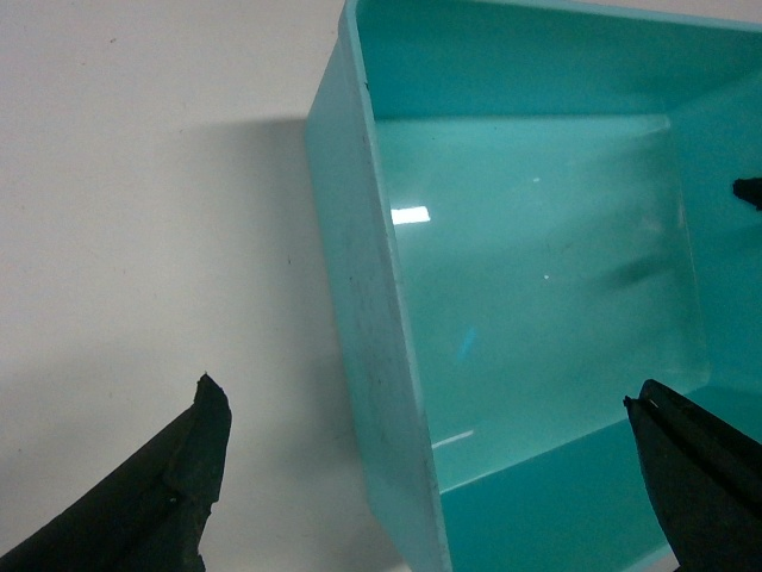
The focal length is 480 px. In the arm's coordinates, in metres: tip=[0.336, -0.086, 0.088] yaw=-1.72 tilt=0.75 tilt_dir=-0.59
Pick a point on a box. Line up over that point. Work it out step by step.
Box: pixel (543, 247)
Going straight down, the gripper lands at: (301, 382)
Offset right in the picture ≈ 0.154 m
Offset up in the picture ≈ 0.079 m
Picture right, in the arm's axes = (cos(yaw), sin(yaw)) = (cos(-1.72), sin(-1.72)) = (-0.149, -0.989)
Picture up, in the arm's axes = (-sin(yaw), cos(yaw)) = (0.989, -0.149)
Move = offset right × picture right + offset up × picture up = 0.154 × (-0.149, -0.989) + 0.079 × (0.989, -0.149) = (0.055, -0.164) m
Goal = tip + move = (0.336, -0.086) + (0.055, -0.164) = (0.391, -0.250) m
Length of the move = √(0.055² + (-0.164)²) = 0.173 m
Lined up before the move (within 0.02 m)? 0.173 ≥ 0.02, so no
